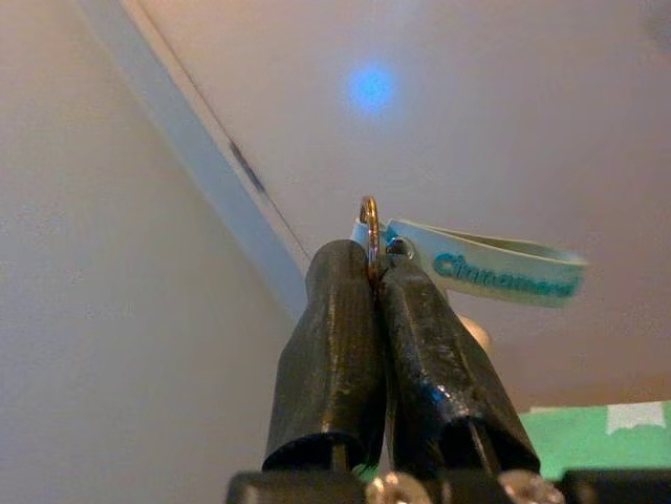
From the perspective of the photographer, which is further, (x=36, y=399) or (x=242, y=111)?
(x=242, y=111)

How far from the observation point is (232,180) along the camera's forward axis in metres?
0.85

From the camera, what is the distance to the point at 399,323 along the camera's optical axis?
0.218 ft

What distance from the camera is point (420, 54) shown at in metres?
0.67

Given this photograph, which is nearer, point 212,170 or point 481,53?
point 481,53

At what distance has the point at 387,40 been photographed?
2.215 ft

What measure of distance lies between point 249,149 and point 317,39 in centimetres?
25.0

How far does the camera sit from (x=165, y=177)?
811 mm

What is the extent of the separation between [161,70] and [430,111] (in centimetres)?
49.3

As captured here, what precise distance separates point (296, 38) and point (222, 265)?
45.0cm

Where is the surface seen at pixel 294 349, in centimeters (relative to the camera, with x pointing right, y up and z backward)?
(-0.6, -1.6, -6.5)

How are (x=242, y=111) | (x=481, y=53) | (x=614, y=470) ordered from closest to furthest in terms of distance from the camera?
1. (x=614, y=470)
2. (x=481, y=53)
3. (x=242, y=111)

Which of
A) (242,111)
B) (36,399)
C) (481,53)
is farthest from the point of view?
(242,111)

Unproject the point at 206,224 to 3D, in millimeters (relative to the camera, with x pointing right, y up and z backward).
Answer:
(-264, 46, -863)

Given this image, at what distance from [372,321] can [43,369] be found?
625 millimetres

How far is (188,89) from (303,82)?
224 millimetres

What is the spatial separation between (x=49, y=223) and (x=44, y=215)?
0.040ft

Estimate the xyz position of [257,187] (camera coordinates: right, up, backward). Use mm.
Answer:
(-159, 121, -863)

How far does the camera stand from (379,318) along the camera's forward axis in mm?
72

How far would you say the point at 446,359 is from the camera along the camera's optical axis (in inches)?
2.39

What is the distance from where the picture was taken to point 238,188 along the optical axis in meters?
0.86

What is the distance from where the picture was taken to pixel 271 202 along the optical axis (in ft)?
2.86
